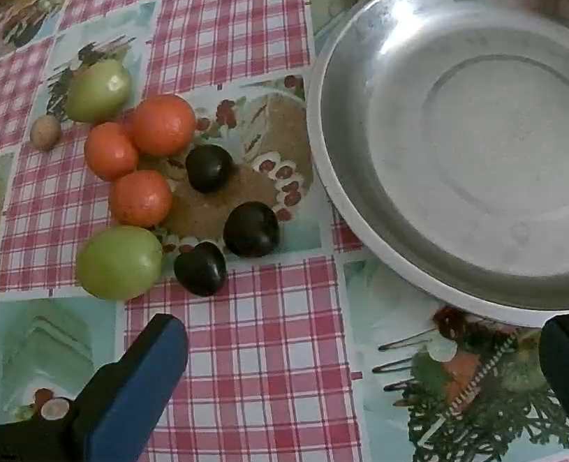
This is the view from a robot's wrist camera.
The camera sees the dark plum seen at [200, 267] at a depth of 20.4cm.
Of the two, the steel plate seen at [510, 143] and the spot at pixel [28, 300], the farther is the spot at pixel [28, 300].
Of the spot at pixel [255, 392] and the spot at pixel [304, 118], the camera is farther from the spot at pixel [304, 118].
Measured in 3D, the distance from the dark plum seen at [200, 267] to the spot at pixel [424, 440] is 13.0cm.
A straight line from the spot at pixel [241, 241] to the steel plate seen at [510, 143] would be 15.1cm long.
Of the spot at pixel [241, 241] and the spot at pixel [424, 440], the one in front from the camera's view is the spot at pixel [424, 440].
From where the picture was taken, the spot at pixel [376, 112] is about 22.7cm away.
